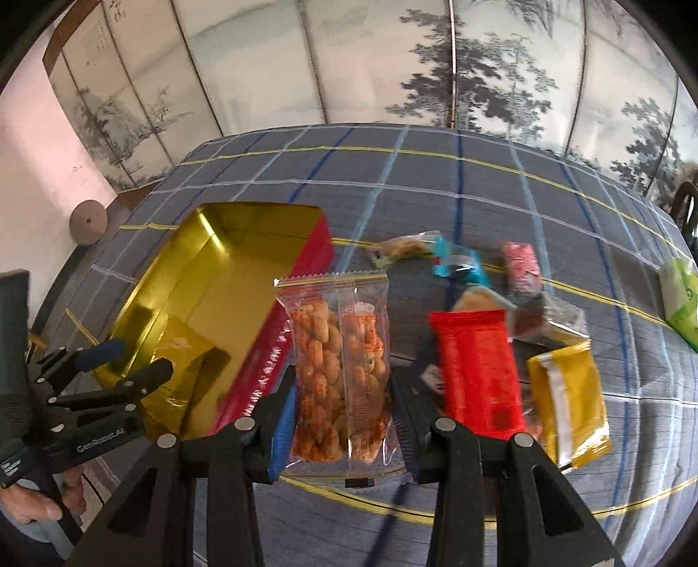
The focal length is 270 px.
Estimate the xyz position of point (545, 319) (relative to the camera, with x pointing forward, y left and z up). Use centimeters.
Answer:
(14.3, -13.5, -1.2)

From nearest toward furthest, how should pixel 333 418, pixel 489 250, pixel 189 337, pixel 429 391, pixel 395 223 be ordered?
pixel 333 418, pixel 429 391, pixel 189 337, pixel 489 250, pixel 395 223

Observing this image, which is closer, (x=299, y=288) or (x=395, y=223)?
(x=299, y=288)

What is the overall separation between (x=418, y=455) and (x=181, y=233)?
0.311 metres

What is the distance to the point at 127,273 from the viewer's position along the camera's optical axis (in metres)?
0.317

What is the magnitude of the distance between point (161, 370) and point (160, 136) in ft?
5.067

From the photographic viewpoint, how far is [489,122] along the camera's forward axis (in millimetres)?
674

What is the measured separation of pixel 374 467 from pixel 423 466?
39 millimetres

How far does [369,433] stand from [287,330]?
11.8 centimetres

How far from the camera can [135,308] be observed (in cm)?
22.1

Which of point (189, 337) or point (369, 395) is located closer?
point (369, 395)

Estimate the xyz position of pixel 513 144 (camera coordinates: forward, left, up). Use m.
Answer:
(0.367, -0.322, 0.299)

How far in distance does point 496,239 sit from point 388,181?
0.514ft

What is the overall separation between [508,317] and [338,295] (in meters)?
0.144

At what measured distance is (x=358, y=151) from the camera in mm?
380

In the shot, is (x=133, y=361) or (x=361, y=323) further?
(x=133, y=361)

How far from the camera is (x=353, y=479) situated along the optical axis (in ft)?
0.304

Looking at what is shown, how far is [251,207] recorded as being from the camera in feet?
0.834

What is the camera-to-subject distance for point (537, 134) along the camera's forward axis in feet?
2.098

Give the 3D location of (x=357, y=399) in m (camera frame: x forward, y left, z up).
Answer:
(0.103, -0.005, -0.039)

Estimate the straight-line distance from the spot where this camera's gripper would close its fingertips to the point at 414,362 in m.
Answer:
0.069

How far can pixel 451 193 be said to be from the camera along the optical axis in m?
0.294

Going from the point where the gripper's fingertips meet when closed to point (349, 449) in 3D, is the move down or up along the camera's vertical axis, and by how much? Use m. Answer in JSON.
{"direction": "down", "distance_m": 0.023}

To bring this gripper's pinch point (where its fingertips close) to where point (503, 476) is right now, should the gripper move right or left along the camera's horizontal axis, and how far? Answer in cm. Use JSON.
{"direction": "right", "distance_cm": 4.8}

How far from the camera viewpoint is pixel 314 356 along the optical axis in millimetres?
112

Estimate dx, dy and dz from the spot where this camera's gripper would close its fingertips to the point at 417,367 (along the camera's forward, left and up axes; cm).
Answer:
(4.6, -4.9, -0.9)

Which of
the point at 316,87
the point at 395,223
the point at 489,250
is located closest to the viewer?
the point at 489,250
